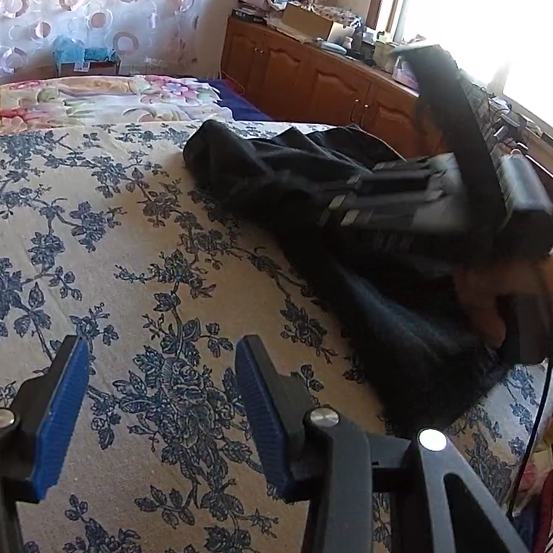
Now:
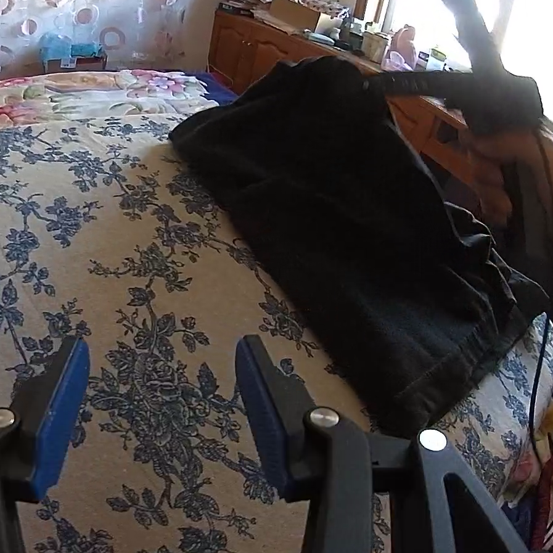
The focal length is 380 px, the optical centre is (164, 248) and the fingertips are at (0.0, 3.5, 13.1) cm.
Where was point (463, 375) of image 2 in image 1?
[473, 384]
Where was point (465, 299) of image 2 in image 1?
[473, 307]
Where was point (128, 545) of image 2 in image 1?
[156, 544]
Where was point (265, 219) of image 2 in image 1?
[285, 228]
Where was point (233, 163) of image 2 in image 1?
[254, 173]
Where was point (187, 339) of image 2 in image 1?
[212, 345]
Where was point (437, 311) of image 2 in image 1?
[447, 318]
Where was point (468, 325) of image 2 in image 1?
[476, 333]
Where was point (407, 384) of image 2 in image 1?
[419, 390]
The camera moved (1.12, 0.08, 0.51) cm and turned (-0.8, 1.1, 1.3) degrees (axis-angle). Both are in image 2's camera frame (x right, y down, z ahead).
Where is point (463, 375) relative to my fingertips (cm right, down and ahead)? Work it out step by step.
In image 1: (473, 384)
Lens distortion: too large to triangulate
Estimated depth ≈ 18.0 cm
Right of the camera ≈ 19.5 cm
Down from the camera ≈ 8.3 cm
From the fingertips = (right, down, depth) - fingertips = (19.5, 8.3, 18.0) - (0.0, 3.5, 13.1) = (19.5, 4.8, 4.9) cm
Between the fingers? no
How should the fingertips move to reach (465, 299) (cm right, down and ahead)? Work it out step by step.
In image 1: (473, 307)
Lens distortion: too large to triangulate
Estimated depth ≈ 21.7 cm
Right of the camera ≈ 22.7 cm
Down from the camera ≈ 3.9 cm
From the fingertips = (right, down, depth) - fingertips = (22.7, 3.9, 21.7) - (0.0, 3.5, 13.1) = (22.7, 0.4, 8.6) cm
Between the fingers? no
